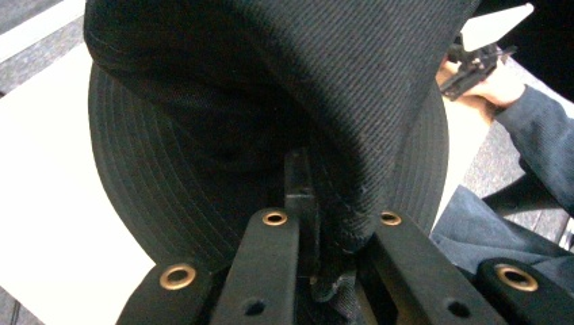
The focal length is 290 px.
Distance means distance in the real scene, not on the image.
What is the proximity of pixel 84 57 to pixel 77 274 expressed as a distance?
0.322 meters

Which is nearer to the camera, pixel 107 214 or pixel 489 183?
pixel 107 214

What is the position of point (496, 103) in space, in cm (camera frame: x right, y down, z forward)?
(38.6, -10.9, 53.8)

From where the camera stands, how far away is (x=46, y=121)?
1.372ft

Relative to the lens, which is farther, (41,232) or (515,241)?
(515,241)

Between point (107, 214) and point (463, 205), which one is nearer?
point (107, 214)

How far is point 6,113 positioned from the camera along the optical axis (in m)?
0.410

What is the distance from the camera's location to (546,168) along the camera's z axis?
1.668 feet

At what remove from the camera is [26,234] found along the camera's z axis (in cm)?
37.0

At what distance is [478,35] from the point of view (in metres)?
0.447

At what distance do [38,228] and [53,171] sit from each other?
0.077 meters

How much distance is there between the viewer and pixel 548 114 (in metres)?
0.496

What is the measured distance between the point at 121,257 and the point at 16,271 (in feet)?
0.376

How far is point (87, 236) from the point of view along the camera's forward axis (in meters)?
0.384

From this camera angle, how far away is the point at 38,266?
0.361 meters

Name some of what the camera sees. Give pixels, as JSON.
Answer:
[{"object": "hat", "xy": [271, 102]}]

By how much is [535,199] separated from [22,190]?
0.870 m

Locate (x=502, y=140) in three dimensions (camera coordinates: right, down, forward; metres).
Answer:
(0.935, -0.098, 1.264)
